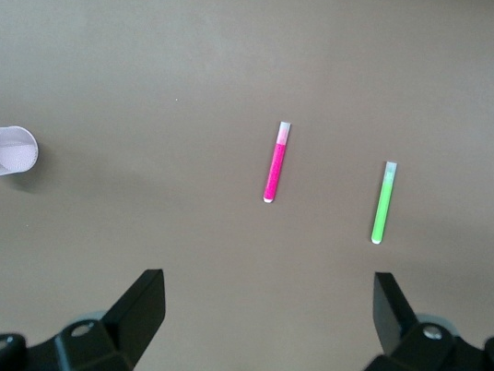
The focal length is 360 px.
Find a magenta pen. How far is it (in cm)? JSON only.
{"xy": [276, 162], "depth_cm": 57.9}
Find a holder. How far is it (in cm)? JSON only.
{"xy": [17, 151], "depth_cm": 59.7}
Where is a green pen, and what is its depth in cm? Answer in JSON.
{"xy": [383, 202], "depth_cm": 56.2}
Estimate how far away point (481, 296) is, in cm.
56.5
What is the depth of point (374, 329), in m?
0.59
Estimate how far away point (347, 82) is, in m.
0.56
